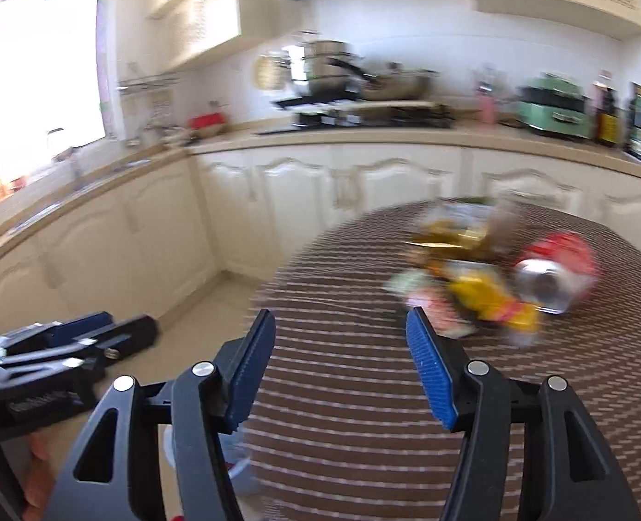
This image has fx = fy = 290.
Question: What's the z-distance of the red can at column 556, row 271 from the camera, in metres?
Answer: 0.178 metres

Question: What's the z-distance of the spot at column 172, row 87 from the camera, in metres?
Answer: 1.459 metres

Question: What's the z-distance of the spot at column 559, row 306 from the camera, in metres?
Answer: 0.181 metres

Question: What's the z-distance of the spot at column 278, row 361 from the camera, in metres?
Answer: 0.223 metres

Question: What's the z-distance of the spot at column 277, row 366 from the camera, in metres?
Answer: 0.218 metres

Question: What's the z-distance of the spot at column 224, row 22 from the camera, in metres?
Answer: 1.007 metres

